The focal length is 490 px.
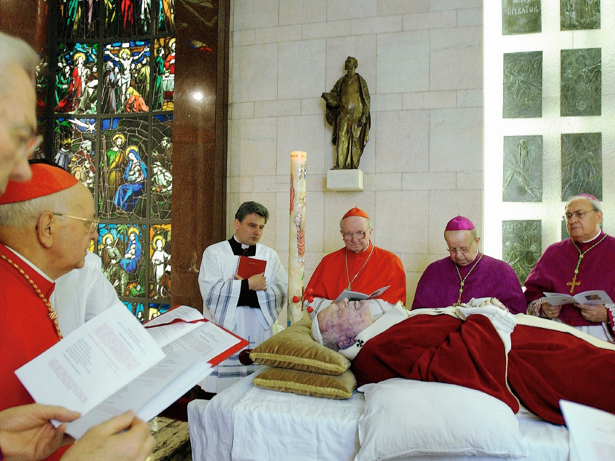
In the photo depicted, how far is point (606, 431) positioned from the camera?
4.03 ft

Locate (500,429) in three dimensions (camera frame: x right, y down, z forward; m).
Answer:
(0.91, 0.94, 2.29)

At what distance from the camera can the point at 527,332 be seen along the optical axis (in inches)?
122

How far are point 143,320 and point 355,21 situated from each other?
184 inches

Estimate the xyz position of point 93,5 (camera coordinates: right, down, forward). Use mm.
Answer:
(-2963, -3121, 6913)

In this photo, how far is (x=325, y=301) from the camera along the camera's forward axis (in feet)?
15.4

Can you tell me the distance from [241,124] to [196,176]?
0.97m

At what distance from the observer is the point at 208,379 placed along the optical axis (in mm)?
4447

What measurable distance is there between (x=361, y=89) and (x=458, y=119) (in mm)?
1191

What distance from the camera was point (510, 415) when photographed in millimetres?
2385

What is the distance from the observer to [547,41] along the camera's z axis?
5882 millimetres

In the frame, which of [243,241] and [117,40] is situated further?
[117,40]

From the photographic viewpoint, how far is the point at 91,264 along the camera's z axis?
3.29m

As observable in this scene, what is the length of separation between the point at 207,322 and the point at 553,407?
6.28 feet

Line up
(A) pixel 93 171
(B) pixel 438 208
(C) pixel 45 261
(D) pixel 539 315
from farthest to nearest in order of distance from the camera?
(A) pixel 93 171
(B) pixel 438 208
(D) pixel 539 315
(C) pixel 45 261

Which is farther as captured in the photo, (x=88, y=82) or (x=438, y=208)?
(x=88, y=82)

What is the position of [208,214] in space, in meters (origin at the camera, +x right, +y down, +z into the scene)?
(-1.22, -0.20, 6.12)

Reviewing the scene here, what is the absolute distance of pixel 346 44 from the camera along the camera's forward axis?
6.11 m

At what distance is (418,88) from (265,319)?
3291 millimetres

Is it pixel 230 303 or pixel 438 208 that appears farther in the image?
pixel 438 208

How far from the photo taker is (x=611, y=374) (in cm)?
255

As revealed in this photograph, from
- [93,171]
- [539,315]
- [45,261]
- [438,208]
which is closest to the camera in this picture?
[45,261]

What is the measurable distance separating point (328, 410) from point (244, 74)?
16.3ft
